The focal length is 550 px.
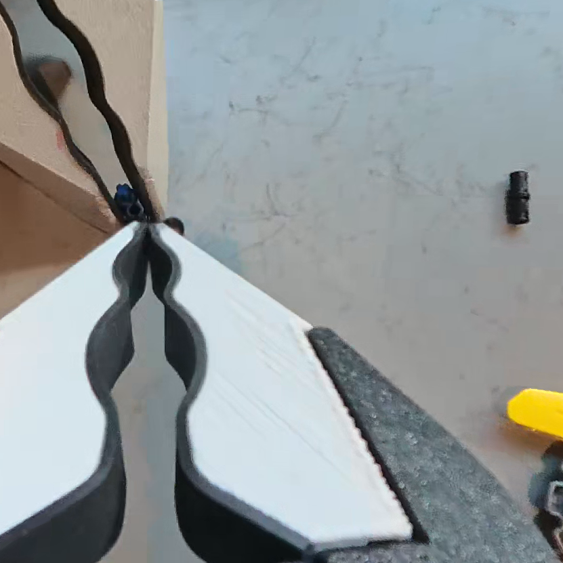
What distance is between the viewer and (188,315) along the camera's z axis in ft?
0.329

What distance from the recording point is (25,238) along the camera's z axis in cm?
16.5

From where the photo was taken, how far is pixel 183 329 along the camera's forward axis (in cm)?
10.0

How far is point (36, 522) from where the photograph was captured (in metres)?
0.060

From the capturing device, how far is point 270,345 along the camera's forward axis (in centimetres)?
9.6

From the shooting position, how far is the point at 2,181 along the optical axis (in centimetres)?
16.8
